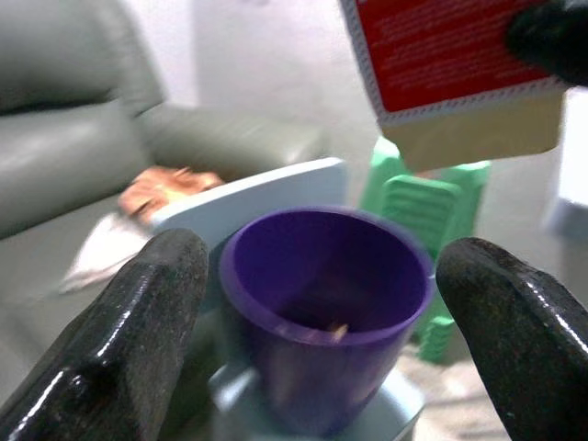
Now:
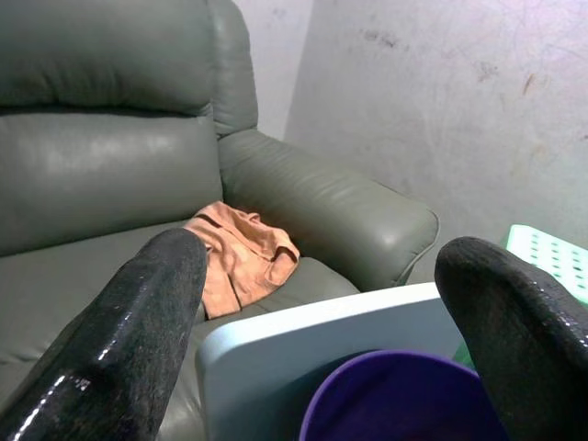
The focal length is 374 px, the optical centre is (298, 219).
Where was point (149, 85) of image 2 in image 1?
[55, 81]
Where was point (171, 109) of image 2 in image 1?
[82, 99]
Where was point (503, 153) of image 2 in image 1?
hidden
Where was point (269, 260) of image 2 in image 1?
hidden
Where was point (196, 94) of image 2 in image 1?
[101, 81]
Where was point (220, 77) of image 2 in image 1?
[119, 63]
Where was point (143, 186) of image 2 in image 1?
[78, 170]
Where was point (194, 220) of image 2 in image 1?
[131, 188]
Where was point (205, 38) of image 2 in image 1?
[94, 29]
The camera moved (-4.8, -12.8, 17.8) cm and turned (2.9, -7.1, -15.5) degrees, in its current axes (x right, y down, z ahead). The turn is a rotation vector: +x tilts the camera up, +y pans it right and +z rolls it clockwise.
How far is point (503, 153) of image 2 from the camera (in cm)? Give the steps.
Match in image 1: hidden, so can't triangulate
Depth by eye ≈ 95.6 cm
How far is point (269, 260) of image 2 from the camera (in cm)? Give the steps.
Match in image 1: hidden, so can't triangulate
Depth by eye ≈ 76.5 cm
